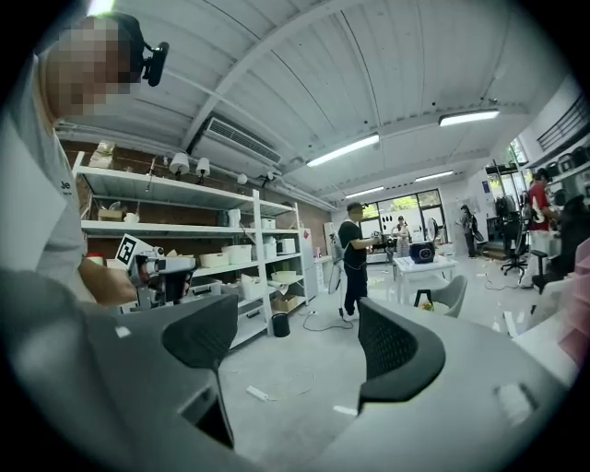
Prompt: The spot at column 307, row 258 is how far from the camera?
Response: 2.76 metres

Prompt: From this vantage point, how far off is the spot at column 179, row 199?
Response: 1.38 metres

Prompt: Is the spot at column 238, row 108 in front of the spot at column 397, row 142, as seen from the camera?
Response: Yes

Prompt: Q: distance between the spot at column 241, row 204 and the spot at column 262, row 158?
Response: 0.91 metres

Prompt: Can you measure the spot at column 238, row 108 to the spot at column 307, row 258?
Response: 2.62 metres

